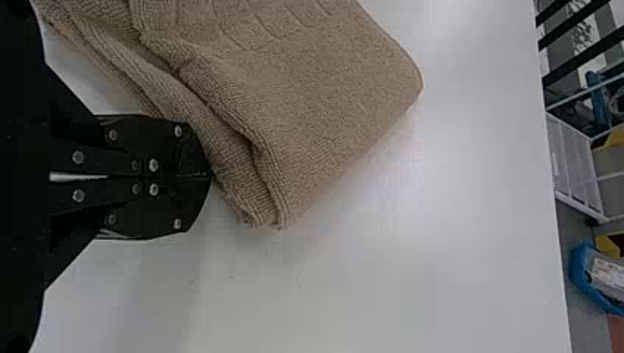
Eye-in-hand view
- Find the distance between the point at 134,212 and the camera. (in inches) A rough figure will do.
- 5 inches
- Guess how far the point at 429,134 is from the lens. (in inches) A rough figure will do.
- 12 inches
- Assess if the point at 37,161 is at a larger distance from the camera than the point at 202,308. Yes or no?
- no
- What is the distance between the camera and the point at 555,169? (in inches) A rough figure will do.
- 66 inches
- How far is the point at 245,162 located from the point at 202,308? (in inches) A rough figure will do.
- 3 inches
